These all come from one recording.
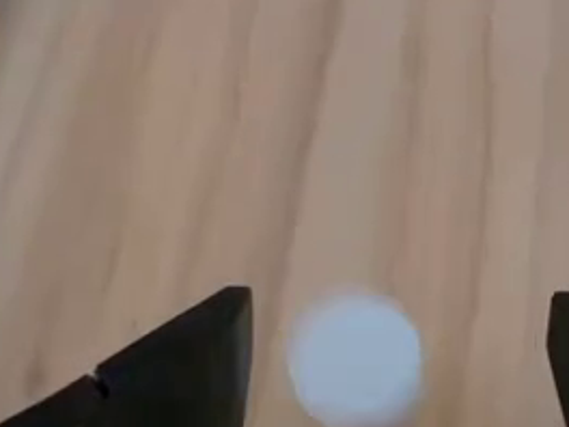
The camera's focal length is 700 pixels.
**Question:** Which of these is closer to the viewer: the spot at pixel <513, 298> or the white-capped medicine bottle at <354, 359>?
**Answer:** the white-capped medicine bottle at <354, 359>

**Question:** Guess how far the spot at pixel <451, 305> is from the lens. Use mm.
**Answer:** 194 millimeters

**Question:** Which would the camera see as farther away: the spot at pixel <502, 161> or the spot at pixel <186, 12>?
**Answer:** the spot at pixel <186, 12>

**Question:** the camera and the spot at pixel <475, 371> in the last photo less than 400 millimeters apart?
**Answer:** yes

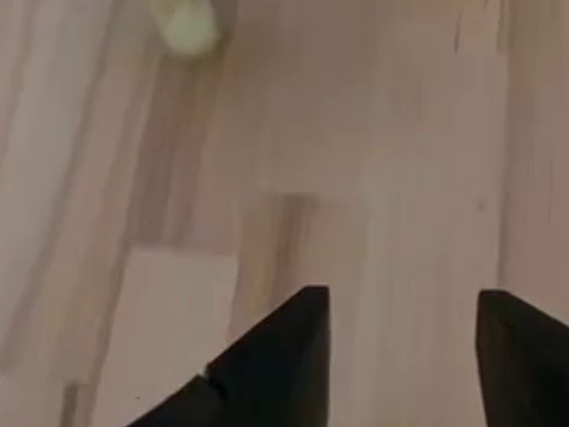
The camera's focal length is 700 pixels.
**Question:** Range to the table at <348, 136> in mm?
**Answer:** 268 millimeters

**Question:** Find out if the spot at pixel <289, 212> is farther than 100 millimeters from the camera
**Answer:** yes

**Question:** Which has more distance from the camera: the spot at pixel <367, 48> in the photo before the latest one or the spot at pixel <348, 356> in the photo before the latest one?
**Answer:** the spot at pixel <367, 48> in the photo before the latest one

